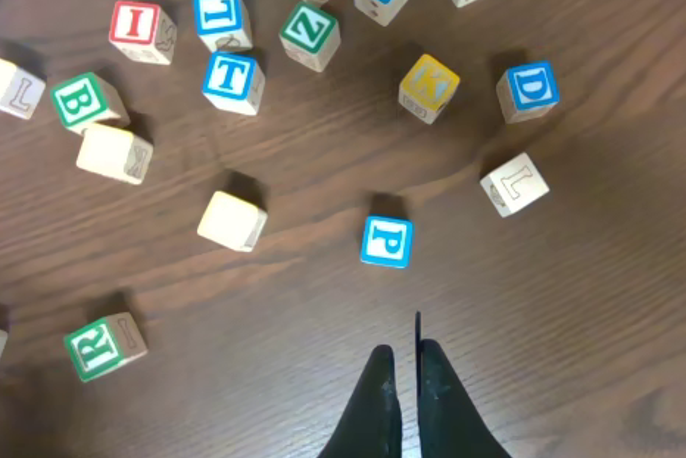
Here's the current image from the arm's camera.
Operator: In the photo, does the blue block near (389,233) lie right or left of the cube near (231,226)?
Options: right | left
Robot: right
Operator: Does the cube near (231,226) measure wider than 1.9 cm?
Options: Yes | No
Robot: Yes
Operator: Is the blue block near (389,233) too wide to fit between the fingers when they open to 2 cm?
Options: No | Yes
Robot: Yes
